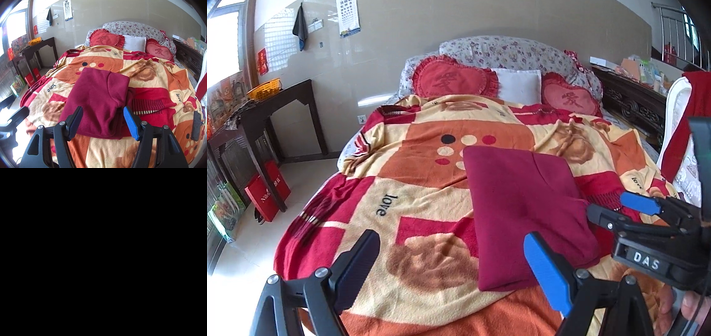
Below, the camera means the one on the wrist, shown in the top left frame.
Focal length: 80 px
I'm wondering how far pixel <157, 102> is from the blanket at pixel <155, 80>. 11.6 centimetres
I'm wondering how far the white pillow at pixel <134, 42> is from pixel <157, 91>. 70.9 centimetres
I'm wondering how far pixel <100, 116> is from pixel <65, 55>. 55.2 centimetres
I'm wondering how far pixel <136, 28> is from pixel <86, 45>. 73.3 centimetres
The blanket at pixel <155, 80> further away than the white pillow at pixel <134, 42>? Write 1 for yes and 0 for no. 0
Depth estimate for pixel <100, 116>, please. 18.3 centimetres
